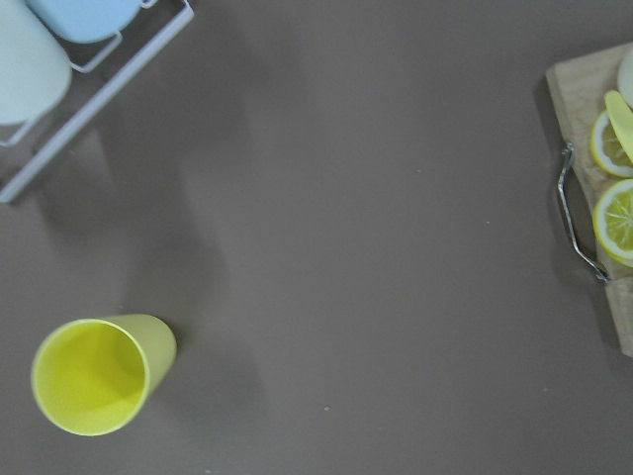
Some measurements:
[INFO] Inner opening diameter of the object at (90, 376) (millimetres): 71 millimetres
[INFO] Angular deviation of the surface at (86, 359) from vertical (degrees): 8°
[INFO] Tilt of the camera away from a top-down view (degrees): 2°
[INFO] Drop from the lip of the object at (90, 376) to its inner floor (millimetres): 81 millimetres
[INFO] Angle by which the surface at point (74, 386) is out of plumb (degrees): 9°
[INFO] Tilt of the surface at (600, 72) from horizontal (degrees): 3°
